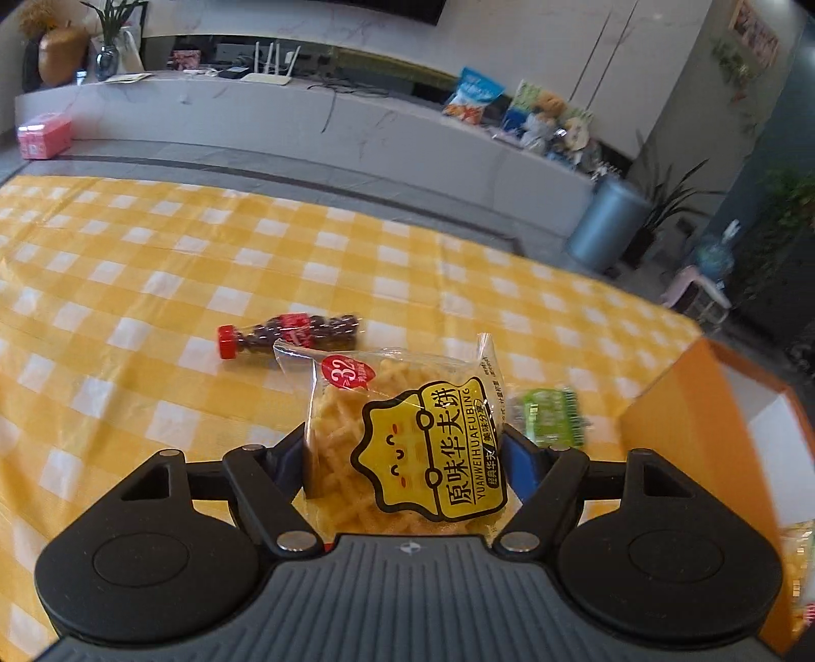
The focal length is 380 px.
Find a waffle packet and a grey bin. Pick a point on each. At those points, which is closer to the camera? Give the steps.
Waffle packet: pixel (403, 431), depth ≈ 12.1 cm
Grey bin: pixel (618, 210), depth ≈ 133.2 cm
Compare the depths: 12.1 < 133.2
Closer: waffle packet
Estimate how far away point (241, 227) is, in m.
0.33
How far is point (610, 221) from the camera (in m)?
1.37
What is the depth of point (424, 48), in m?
1.27
